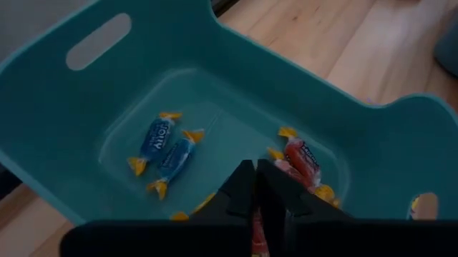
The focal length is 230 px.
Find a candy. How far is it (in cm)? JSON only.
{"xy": [159, 130], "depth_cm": 16.3}
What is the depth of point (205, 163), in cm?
16.8
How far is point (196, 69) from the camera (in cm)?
20.0
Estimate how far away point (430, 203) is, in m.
0.19
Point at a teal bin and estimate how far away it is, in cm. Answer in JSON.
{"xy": [183, 66], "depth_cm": 19.9}
